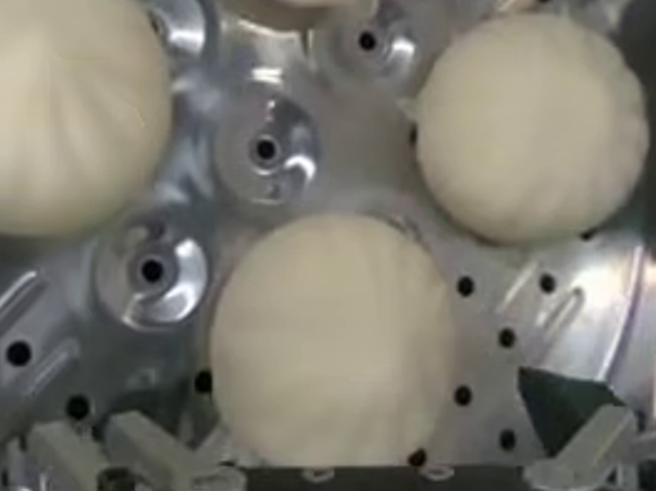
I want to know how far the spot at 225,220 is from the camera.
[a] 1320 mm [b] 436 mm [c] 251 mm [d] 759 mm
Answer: c
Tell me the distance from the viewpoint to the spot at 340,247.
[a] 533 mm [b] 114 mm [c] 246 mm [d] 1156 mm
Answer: c
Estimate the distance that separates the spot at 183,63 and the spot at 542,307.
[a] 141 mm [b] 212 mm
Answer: a
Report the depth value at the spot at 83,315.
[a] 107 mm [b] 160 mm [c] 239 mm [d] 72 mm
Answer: c
